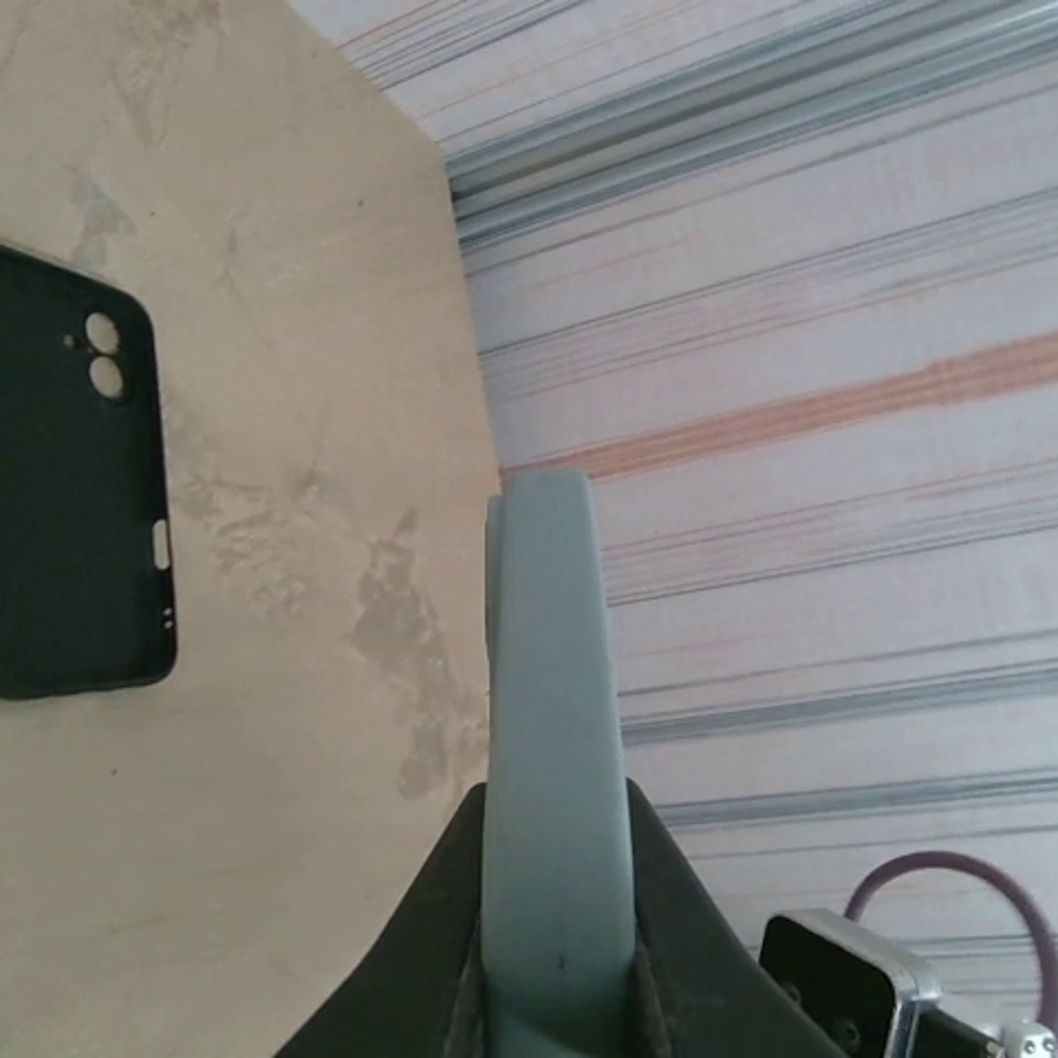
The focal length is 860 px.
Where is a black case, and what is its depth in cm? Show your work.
Position in the image: (73, 505)
Edge pixels: (56, 267), (84, 689)
Size in the image = sqrt((84 - 56)^2 + (689 - 267)^2) = 423 px
Actual size: about 15.2 cm
Depth = focal length * actual size / size in the image = 860 * 15.2 / 423 = 30.9 cm
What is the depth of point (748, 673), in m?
0.682
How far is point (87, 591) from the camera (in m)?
0.294
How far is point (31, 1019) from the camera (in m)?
0.251
